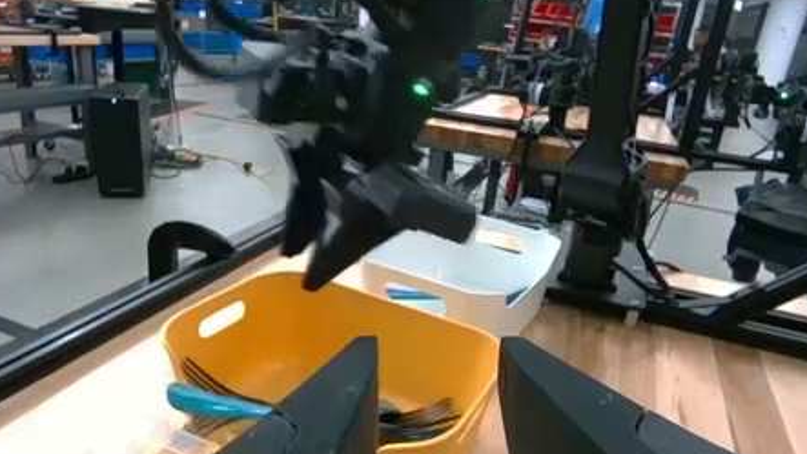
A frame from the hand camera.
how much do we shift the wrist sideways to center the fingers on the yellow bin at x=265, y=330
Answer:
Looks like 112 mm to the left.
From the camera, how far is the yellow bin at x=265, y=330?
Answer:
The depth is 470 mm.
